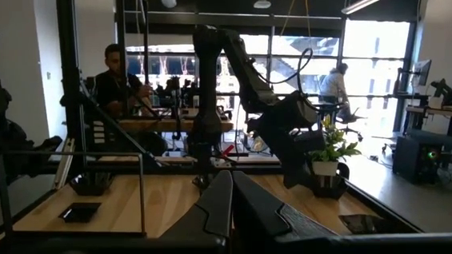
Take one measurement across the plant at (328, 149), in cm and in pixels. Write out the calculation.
Actual size ≈ 10.3 cm
Opposite edges: (318, 161), (344, 134)
Size in pixels = sqrt((344 - 318)^2 + (161 - 134)^2) = 37 px
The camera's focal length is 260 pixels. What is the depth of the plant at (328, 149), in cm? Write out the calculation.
Distance = focal length * actual size / size in pixels = 260 * 10.3 / 37 = 72.4 cm
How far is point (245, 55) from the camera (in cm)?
62.6
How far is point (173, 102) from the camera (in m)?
1.789
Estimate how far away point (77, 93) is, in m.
0.701
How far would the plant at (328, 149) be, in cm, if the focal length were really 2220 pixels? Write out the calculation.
Distance = focal length * actual size / size in pixels = 2220 * 10.3 / 37 = 618.0 cm
